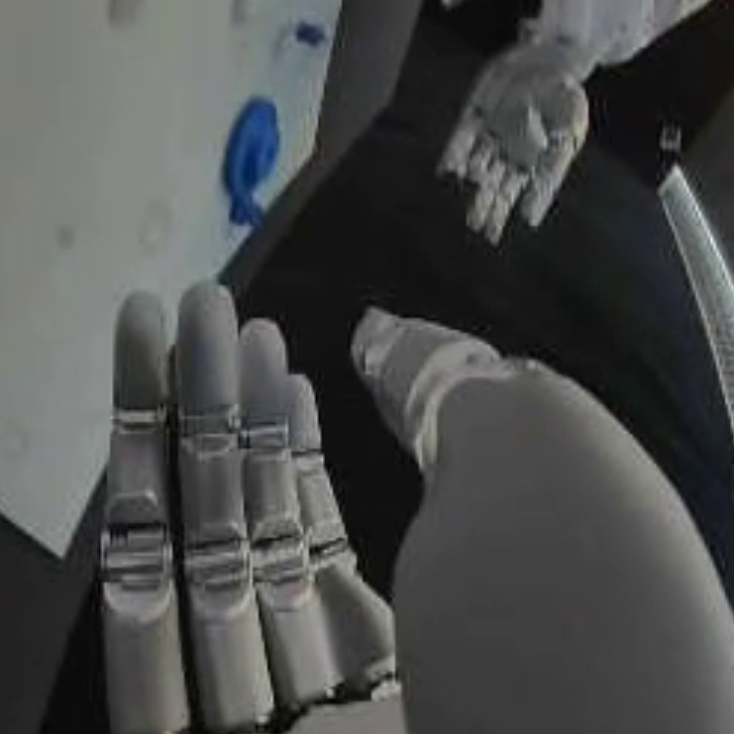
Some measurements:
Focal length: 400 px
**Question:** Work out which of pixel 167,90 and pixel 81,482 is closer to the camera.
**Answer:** pixel 167,90

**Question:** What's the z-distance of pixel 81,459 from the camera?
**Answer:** 0.208 m

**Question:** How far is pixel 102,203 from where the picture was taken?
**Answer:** 0.166 m

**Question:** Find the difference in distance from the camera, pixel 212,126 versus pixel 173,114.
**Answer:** 0.041 m

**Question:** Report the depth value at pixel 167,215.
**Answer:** 0.225 m

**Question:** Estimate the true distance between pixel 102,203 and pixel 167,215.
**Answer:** 0.061 m

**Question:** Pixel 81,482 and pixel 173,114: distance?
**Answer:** 0.178 m

